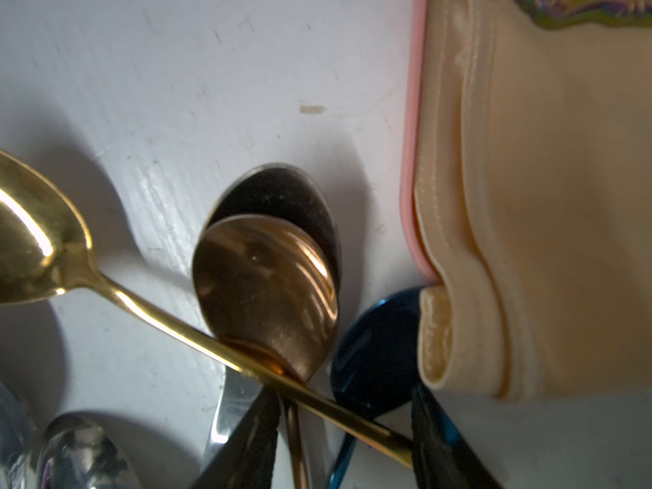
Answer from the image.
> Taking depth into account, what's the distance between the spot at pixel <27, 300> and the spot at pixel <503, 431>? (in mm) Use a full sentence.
The spot at pixel <27, 300> and the spot at pixel <503, 431> are 160 millimetres apart.
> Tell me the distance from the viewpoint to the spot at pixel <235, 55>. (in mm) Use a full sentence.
In this image, the depth of the spot at pixel <235, 55> is roughly 83 millimetres.
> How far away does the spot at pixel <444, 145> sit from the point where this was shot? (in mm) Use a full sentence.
From the look of it, the spot at pixel <444, 145> is 83 millimetres from the camera.
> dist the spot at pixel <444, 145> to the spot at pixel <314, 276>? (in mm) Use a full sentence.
The distance separating the spot at pixel <444, 145> and the spot at pixel <314, 276> is roughly 55 millimetres.
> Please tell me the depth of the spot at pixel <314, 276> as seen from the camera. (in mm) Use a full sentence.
The spot at pixel <314, 276> has a depth from the camera of 83 millimetres.
